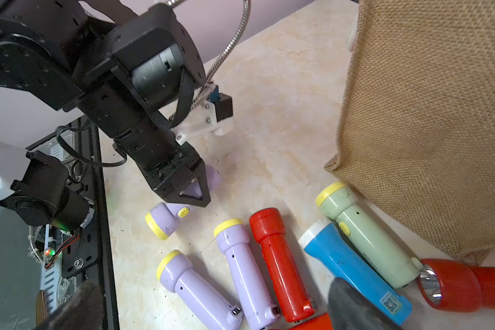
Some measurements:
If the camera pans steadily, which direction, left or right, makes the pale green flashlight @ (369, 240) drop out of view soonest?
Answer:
left
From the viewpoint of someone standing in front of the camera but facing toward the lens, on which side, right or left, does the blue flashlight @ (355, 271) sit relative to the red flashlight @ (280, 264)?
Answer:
left
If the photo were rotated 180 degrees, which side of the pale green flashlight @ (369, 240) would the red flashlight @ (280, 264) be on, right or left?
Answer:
right
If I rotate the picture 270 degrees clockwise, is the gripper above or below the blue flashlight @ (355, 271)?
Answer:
below
